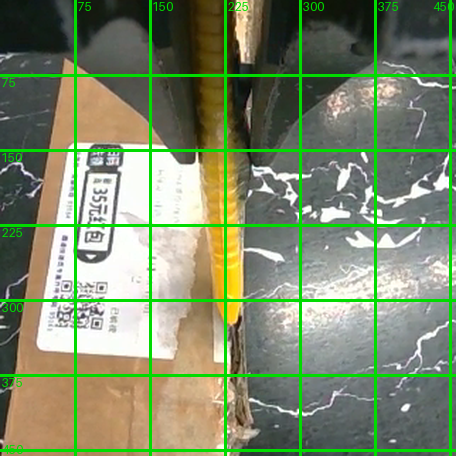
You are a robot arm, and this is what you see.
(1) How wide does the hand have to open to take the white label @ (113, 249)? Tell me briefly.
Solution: I'd say 1.9 inches.
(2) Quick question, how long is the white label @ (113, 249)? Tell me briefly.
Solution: It comes to about 3.0 inches.
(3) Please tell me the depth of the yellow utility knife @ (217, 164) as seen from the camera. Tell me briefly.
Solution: Close to 5.2 inches.
